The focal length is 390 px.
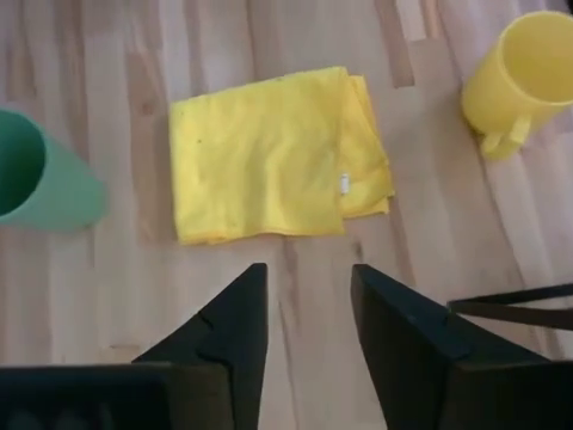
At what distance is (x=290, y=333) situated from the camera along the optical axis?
14.51 inches

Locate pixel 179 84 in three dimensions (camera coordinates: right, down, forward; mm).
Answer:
(-118, -144, 424)

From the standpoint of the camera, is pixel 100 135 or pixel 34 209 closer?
pixel 34 209

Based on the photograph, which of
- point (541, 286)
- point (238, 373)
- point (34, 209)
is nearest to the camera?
point (238, 373)

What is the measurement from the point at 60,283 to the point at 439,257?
377 millimetres

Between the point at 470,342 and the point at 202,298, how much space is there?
33.7 centimetres

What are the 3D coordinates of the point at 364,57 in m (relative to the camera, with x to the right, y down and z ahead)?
(0.086, -0.172, 0.425)

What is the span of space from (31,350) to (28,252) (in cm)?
9.7

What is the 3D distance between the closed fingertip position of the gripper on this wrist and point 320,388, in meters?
0.29

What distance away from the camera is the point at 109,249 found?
1.277 feet

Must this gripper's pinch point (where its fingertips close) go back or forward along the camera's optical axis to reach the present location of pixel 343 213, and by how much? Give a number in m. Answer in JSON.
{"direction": "forward", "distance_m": 0.274}

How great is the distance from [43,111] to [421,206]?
419 millimetres

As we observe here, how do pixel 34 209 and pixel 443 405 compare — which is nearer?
pixel 443 405

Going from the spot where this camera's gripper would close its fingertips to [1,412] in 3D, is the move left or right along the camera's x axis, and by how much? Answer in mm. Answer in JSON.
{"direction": "left", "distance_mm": 35}

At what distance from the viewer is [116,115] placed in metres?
0.42

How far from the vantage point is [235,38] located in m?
0.43

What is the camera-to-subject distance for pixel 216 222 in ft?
1.24

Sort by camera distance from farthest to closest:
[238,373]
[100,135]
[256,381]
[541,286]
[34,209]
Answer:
[100,135] > [541,286] > [34,209] > [256,381] > [238,373]

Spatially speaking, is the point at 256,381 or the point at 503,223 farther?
the point at 503,223

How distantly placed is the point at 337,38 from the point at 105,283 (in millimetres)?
357

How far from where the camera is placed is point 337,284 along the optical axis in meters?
0.38

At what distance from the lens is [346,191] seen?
1.265 ft

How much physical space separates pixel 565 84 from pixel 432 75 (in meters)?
0.12

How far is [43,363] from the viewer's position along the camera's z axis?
1.208ft

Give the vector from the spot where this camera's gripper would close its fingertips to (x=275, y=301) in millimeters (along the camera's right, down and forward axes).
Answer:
(-20, 65, 265)

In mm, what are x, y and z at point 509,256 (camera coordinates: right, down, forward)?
(217, 40, 378)

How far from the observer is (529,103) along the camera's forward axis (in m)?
0.32
